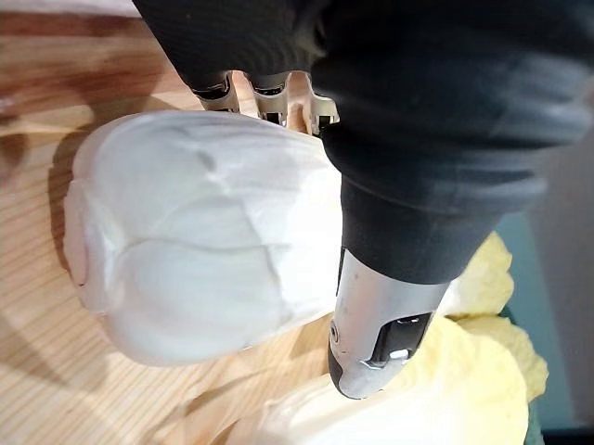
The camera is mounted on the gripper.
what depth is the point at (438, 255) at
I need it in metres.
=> 0.062 metres from the camera.
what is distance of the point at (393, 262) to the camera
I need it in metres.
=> Looks like 0.065 metres.
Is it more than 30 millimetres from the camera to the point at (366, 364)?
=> Yes
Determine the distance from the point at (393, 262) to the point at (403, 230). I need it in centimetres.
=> Best guess: 0.9 centimetres.
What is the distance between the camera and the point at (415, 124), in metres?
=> Estimated at 0.049 metres.
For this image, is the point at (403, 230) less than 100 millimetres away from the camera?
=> Yes
